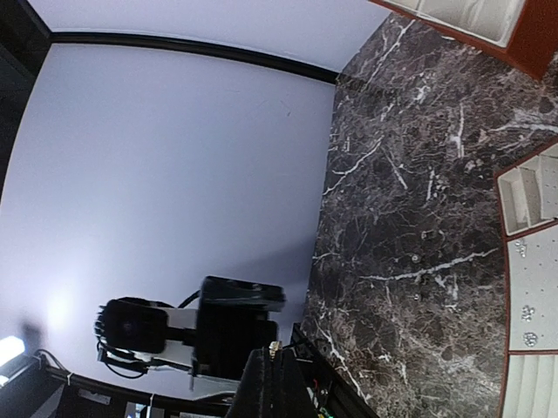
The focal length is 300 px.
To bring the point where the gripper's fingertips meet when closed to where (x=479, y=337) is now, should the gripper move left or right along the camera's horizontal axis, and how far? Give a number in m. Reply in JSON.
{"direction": "right", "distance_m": 0.194}

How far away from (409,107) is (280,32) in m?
0.446

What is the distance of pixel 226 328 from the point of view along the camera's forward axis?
0.219m

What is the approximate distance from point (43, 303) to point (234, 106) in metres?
0.789

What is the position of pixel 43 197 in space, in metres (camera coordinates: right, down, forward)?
(-0.643, -0.035, 0.675)

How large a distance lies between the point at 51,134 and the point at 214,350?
0.834m

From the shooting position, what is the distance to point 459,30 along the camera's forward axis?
22.2 centimetres

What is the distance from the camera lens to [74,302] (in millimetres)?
669

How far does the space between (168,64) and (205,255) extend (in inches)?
21.89

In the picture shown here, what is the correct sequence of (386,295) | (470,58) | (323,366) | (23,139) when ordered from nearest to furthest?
(470,58)
(386,295)
(323,366)
(23,139)

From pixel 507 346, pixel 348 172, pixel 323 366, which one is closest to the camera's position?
pixel 507 346

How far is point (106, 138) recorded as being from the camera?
72.2 centimetres

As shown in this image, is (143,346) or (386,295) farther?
(386,295)

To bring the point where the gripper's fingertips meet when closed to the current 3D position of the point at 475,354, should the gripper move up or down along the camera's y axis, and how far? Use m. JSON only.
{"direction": "down", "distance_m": 0.084}

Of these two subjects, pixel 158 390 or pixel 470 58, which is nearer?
pixel 470 58

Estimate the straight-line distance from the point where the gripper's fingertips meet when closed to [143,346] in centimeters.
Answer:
14.7

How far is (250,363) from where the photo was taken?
81mm

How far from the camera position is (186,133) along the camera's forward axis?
29.99 inches

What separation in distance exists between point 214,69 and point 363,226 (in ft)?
2.017

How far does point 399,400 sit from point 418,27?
551 millimetres

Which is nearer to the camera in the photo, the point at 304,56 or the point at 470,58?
the point at 470,58

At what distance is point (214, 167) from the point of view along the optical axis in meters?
0.767

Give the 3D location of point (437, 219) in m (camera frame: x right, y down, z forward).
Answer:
(0.197, 0.011, 0.316)

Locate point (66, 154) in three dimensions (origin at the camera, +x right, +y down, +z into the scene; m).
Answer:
(-0.574, -0.156, 0.697)

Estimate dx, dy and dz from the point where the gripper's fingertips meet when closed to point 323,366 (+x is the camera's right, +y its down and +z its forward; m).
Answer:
(0.102, 0.249, 0.421)

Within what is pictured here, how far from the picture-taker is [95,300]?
0.681 m

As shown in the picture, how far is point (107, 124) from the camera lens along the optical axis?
2.379 ft
